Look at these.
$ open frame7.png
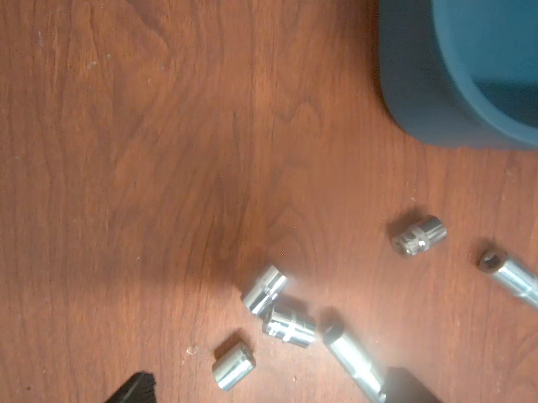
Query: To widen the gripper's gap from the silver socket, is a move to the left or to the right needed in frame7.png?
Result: left
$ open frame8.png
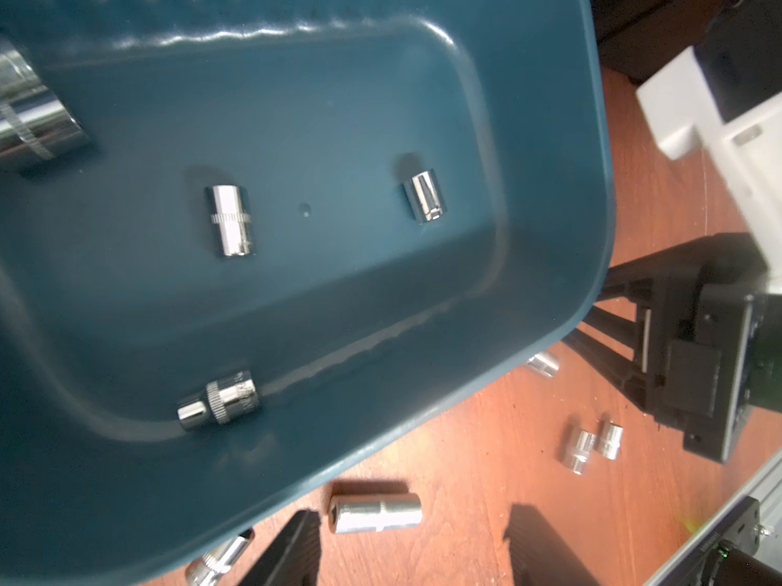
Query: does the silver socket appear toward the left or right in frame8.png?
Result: left
